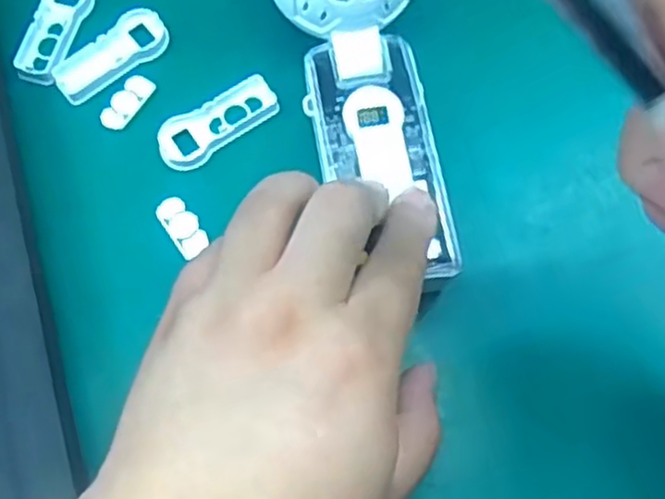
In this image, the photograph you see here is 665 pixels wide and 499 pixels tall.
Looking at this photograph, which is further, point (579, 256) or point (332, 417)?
point (579, 256)

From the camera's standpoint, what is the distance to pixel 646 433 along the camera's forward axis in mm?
282

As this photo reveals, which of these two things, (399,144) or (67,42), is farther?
(67,42)

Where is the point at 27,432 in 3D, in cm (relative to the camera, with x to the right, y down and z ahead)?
(-11.2, 6.7, 25.9)

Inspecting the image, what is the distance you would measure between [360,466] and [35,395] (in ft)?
0.420

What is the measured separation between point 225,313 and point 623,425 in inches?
6.39

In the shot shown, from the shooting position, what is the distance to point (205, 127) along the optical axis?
0.323 m

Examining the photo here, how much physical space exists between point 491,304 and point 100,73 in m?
0.200

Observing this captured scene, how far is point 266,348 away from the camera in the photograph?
21.6 centimetres

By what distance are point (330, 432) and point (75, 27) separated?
0.776 feet

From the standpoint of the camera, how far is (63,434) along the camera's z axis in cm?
25.7

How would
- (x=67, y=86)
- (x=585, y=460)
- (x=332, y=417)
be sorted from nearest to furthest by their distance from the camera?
(x=332, y=417) → (x=585, y=460) → (x=67, y=86)

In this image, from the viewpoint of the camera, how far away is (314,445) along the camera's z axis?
8.21 inches

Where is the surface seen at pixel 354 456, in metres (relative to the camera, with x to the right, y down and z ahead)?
(0.006, 0.060, 0.212)

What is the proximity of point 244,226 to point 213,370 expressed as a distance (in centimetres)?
5.1

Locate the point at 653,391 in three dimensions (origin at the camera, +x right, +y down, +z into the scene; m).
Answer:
(0.120, 0.054, 0.283)

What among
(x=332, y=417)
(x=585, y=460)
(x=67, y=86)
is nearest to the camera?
(x=332, y=417)

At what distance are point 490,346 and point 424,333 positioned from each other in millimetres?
27

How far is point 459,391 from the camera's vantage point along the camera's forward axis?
0.976ft

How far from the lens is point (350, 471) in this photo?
212 mm

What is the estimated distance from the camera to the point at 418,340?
301 mm

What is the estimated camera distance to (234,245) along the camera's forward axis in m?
0.240

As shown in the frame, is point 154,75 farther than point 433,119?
Yes
